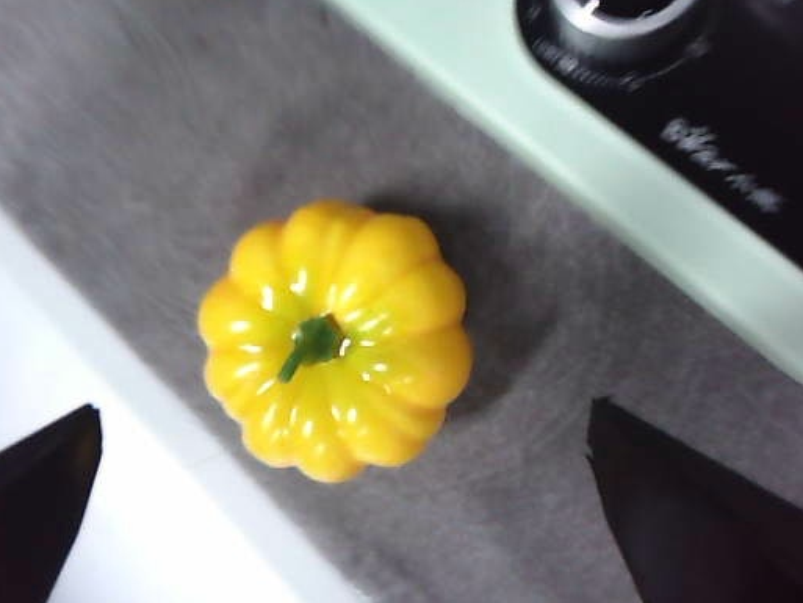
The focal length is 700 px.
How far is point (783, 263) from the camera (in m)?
0.159
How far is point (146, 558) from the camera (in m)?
0.266
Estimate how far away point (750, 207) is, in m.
0.161
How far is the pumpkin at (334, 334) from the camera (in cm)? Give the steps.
Physical size ≈ 7.9 cm
Edges: (317, 203), (354, 474)
Size in pixels = √((354 − 317)² + (474 − 203)²) = 274 px
Distance = focal length × physical size / size in pixels = 700 × 7.9 / 274 = 20.2 cm
